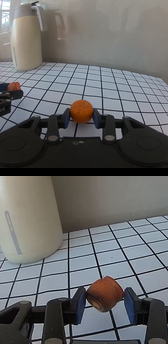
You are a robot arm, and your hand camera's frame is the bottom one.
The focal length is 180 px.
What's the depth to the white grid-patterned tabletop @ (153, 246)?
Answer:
I'd estimate 29.4 centimetres.
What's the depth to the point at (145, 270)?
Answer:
I'd estimate 24.5 centimetres.
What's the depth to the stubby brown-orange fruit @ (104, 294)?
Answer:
I'd estimate 14.2 centimetres.
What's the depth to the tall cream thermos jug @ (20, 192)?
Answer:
I'd estimate 25.8 centimetres.
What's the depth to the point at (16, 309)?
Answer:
I'd estimate 9.2 centimetres.
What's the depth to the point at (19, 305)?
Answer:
I'd estimate 9.6 centimetres.
